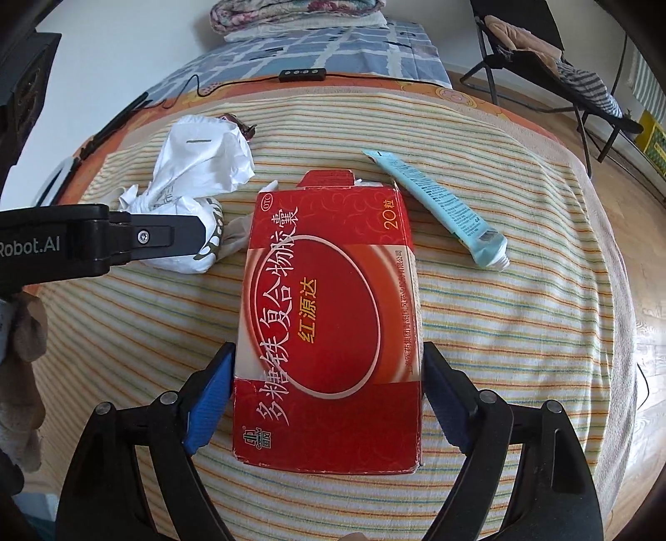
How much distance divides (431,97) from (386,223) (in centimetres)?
20.8

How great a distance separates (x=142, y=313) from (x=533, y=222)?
10.52 inches

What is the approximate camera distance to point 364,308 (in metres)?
0.099

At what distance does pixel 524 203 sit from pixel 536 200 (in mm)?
17

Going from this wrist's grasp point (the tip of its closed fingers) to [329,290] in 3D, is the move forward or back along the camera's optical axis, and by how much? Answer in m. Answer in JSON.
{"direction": "back", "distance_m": 0.027}

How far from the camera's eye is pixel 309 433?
0.267 ft

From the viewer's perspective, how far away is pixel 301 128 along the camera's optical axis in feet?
0.600

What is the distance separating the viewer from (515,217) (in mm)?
135

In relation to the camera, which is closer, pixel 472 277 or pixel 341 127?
pixel 472 277

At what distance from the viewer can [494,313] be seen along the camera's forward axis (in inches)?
4.50

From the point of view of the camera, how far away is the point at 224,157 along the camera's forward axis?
134 millimetres

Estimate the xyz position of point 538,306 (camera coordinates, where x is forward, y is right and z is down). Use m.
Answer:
(0.112, 0.123, 0.018)

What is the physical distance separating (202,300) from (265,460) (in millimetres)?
90

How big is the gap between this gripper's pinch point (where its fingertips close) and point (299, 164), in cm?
12.1

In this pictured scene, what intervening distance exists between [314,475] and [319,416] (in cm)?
4.0

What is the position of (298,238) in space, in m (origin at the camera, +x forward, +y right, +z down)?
(0.112, -0.013, -0.017)

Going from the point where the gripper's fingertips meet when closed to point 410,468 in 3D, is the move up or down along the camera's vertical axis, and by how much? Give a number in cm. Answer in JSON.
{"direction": "down", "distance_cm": 3.4}

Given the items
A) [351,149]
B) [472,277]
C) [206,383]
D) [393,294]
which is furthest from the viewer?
[351,149]

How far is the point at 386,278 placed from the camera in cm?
10.3

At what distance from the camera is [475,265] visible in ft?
0.411

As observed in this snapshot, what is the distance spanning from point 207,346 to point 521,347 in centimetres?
16.8

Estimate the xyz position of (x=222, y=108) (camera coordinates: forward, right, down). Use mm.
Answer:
(215, -113, -181)

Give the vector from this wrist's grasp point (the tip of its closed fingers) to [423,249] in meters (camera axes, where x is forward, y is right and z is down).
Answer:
(0.003, 0.051, -0.051)

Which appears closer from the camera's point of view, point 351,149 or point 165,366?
point 165,366

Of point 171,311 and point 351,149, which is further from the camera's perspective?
point 351,149

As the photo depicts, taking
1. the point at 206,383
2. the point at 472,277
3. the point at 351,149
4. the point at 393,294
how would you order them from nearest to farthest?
1. the point at 206,383
2. the point at 393,294
3. the point at 472,277
4. the point at 351,149

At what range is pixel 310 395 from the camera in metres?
0.087
